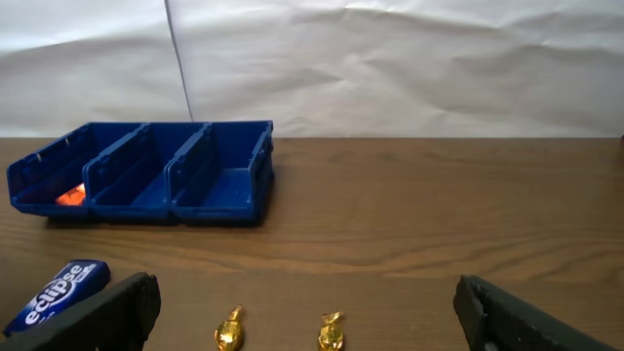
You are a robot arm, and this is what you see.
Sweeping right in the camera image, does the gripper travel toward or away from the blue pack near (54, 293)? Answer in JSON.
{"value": "away from"}
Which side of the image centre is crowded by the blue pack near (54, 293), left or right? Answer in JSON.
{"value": "left"}
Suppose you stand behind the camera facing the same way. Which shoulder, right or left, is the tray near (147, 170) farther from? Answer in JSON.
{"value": "right"}
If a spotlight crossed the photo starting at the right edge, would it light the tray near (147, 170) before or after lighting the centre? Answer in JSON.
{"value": "after"}
